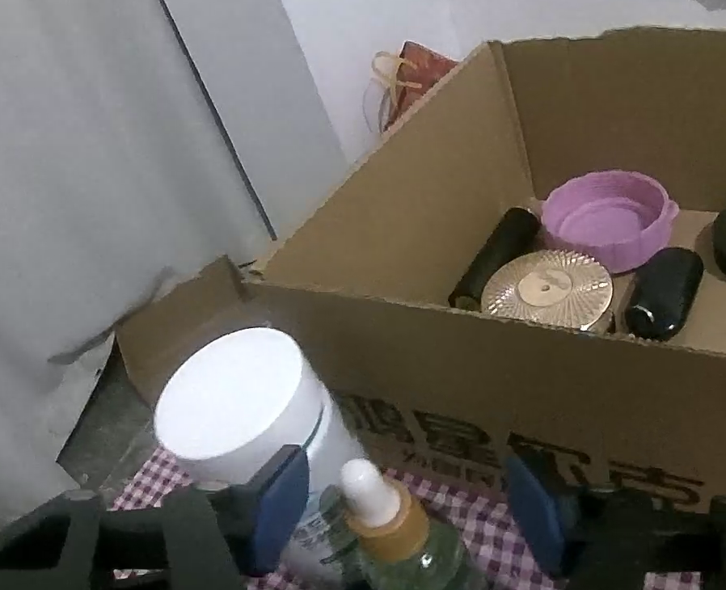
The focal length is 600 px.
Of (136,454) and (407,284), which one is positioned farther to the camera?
(136,454)

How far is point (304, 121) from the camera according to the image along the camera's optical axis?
1.15 m

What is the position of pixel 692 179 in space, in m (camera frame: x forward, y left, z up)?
(0.307, -0.188, 0.069)

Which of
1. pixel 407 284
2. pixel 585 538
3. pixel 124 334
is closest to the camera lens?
pixel 585 538

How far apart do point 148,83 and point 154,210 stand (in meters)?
0.27

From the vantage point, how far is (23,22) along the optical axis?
36.18 inches

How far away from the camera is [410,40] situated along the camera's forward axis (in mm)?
1307

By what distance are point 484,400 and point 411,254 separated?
116mm

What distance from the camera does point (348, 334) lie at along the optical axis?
0.19m

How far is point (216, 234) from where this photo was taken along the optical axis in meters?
1.37

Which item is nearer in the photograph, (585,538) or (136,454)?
(585,538)

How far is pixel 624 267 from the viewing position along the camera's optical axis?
287mm

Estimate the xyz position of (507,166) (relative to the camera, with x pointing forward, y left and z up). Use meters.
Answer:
(0.346, -0.085, 0.076)

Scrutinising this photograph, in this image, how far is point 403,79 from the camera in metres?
1.10

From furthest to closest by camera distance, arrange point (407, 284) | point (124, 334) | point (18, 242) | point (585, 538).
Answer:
point (124, 334) → point (18, 242) → point (407, 284) → point (585, 538)

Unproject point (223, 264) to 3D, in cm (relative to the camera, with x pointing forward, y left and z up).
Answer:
(129.0, 30.3, 6.7)

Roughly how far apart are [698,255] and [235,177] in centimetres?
120.3

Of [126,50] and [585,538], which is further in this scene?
[126,50]

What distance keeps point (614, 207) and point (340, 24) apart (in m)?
0.94

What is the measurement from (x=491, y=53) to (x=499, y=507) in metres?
0.24

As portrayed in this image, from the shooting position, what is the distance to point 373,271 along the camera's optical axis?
10.28 inches

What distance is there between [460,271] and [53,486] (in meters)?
1.11

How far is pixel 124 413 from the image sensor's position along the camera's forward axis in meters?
1.20
